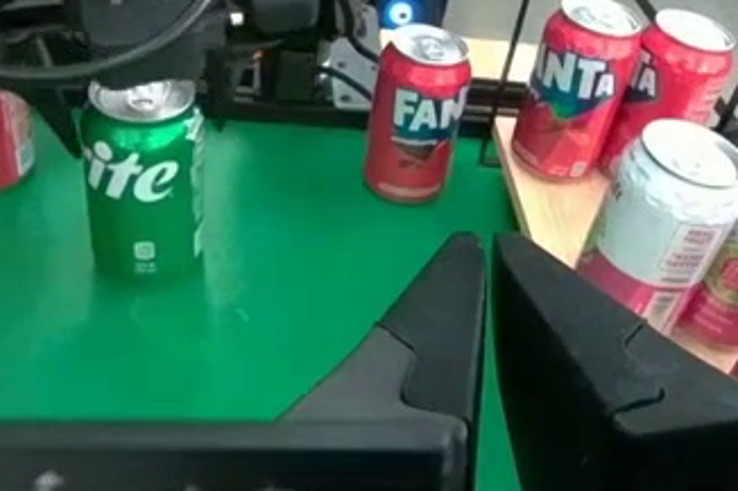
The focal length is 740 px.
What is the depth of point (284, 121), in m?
0.601
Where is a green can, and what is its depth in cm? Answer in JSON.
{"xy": [141, 118], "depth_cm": 37.8}
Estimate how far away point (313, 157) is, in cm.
57.4
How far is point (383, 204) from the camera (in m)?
0.545
